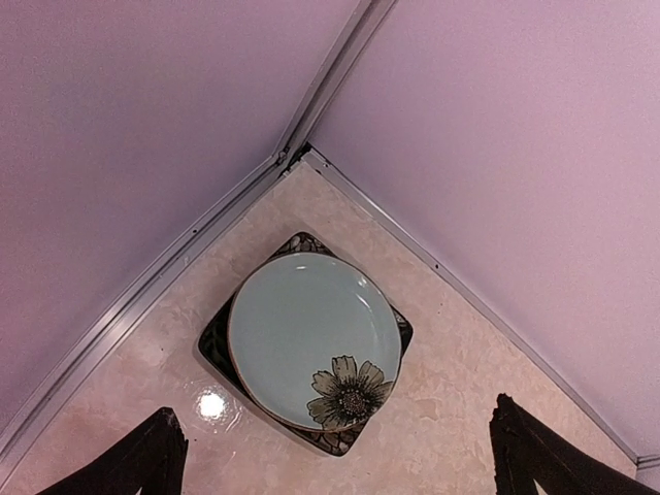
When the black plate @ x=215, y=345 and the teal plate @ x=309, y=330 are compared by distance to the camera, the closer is the black plate.
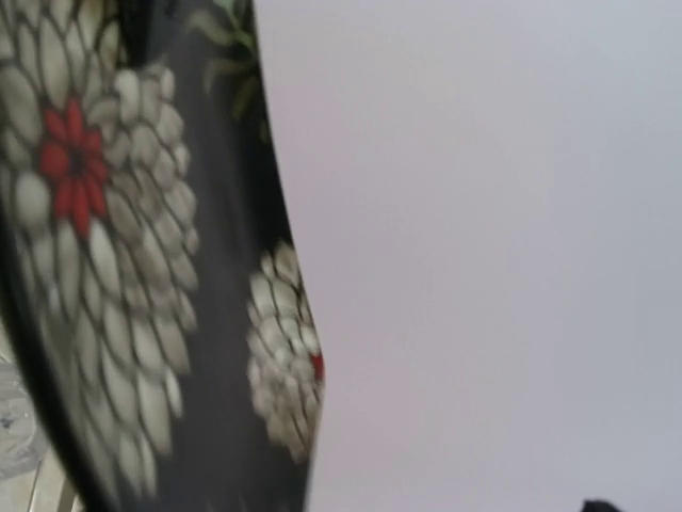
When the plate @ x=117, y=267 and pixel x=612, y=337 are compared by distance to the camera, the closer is the plate @ x=117, y=267.
